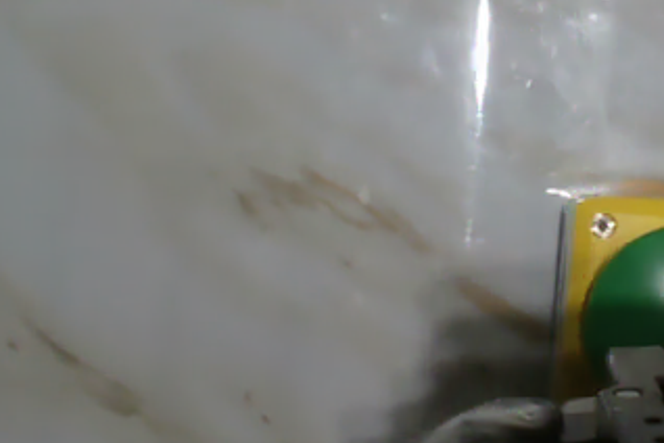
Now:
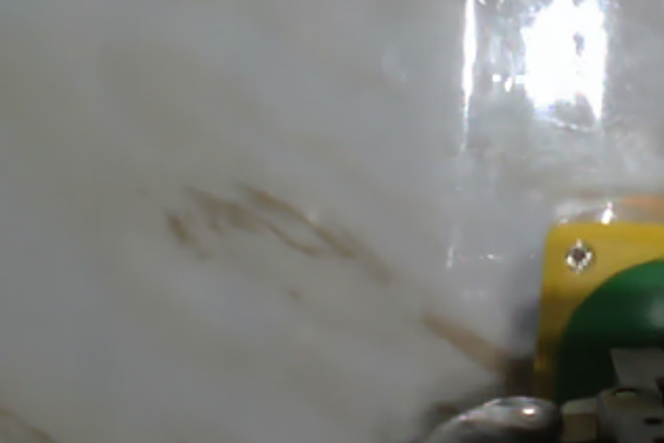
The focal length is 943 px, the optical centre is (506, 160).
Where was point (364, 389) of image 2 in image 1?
[403, 342]
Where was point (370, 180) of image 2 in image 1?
[408, 165]
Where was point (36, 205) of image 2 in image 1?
[116, 186]
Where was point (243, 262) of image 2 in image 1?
[299, 234]
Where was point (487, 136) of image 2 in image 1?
[508, 126]
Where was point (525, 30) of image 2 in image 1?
[541, 36]
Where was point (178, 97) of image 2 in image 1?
[242, 93]
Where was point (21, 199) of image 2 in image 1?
[103, 181]
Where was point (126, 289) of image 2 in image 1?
[196, 258]
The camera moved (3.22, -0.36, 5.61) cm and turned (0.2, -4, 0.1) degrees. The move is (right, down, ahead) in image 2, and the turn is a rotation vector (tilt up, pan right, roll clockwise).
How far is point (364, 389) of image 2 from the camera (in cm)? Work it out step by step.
Match in image 1: (403, 342)
Lens distortion: small
Corrected for the turn = (403, 342) rotated by (-0.2, 4, -0.1) degrees = (469, 345)
Parallax in x = 469 − 364 = 105 px
Pixels from centre = 469 − 506 = -37 px
Depth = (focal length × move right − pixels from centre × move ahead) / parallax = (943 × 3.22 − (-37) × 5.61) / 105 = (3036.46 − (-207.57)) / 105 = 3244.03 / 105 = 30.9 cm
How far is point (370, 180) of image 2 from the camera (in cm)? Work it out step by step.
Match in image 1: (408, 165)
Lens distortion: small
Corrected for the turn = (408, 165) rotated by (-0.2, 4, -0.1) degrees = (474, 168)
Parallax in x = 474 − 370 = 104 px
Pixels from centre = 474 − 506 = -32 px
Depth = (focal length × move right − pixels from centre × move ahead) / parallax = (943 × 3.22 − (-32) × 5.61) / 104 = (3036.46 − (-179.52)) / 104 = 3215.98 / 104 = 30.9 cm
